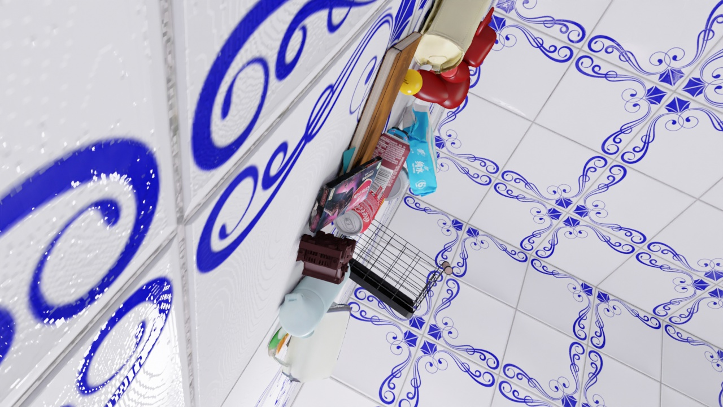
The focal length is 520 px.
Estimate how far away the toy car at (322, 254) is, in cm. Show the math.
Opposite edges: (299, 245), (352, 258)
Actual span ≈ 7.9 cm
Span in the image = √((352 - 299)² + (258 - 245)²) = 55 px
Distance = focal length × actual span / span in the image = 520 × 7.9 / 55 = 74.7 cm
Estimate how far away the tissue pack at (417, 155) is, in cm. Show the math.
Opposite edges: (415, 104), (425, 195)
Actual span ≈ 20.6 cm
Span in the image = √((425 - 415)² + (195 - 104)²) = 92 px
Distance = focal length × actual span / span in the image = 520 × 20.6 / 92 = 116.4 cm
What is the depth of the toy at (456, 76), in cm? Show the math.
Opposite edges: (493, 7), (440, 106)
Actual span ≈ 20.9 cm
Span in the image = √((493 - 440)² + (106 - 7)²) = 112 px
Distance = focal length × actual span / span in the image = 520 × 20.9 / 112 = 97.0 cm
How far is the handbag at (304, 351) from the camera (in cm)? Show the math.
Opposite edges: (269, 342), (342, 342)
Actual span ≈ 13.4 cm
Span in the image = 342 - 269 = 73 px
Distance = focal length × actual span / span in the image = 520 × 13.4 / 73 = 95.5 cm
